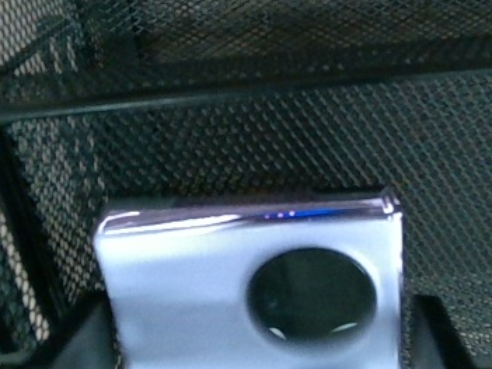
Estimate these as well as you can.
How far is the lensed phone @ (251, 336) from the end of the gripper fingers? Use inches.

It measures 1.1in.

